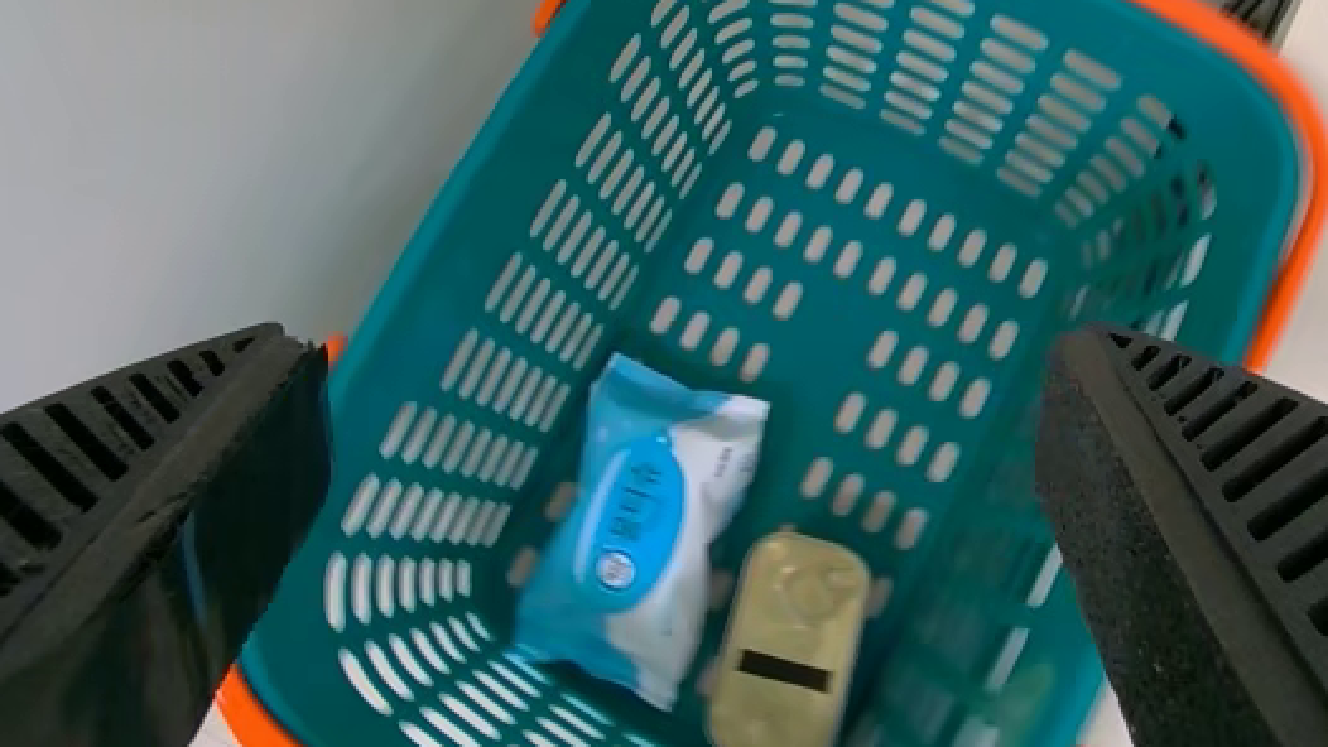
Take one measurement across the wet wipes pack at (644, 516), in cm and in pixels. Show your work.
Real size ≈ 13.7 cm
Edge pixels: (592, 671), (689, 389)
Size in pixels = √((689 - 592)² + (671 - 389)²) = 298 px
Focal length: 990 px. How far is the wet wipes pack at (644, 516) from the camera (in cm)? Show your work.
Depth = focal length · real size / size in pixels = 990 · 13.7 / 298 = 45.5 cm
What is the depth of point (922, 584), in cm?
47.6
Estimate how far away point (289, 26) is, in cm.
34.9
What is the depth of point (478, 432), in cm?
42.0
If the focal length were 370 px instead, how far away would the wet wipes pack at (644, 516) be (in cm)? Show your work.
Depth = focal length · real size / size in pixels = 370 · 13.7 / 298 = 17.0 cm
